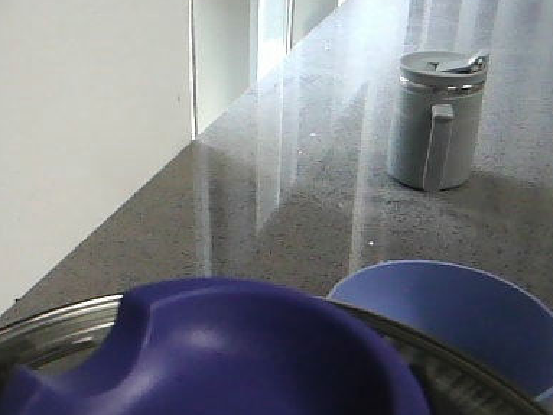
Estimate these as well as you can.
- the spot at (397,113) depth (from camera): 29.7 in
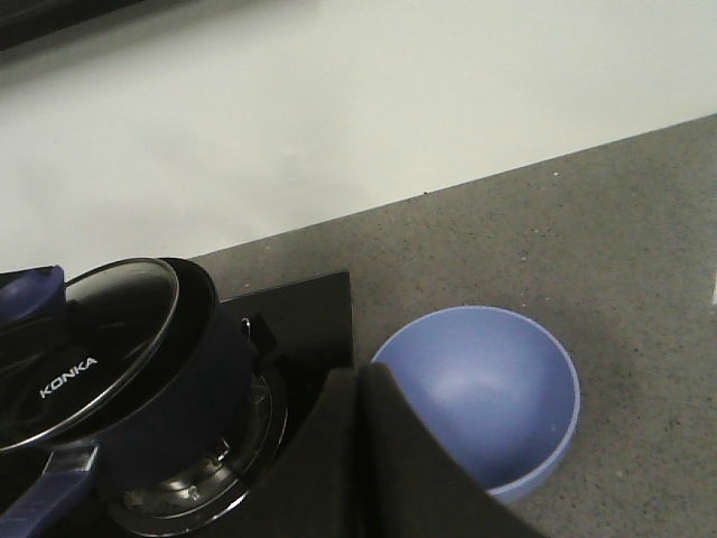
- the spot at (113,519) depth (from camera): 17.9 in
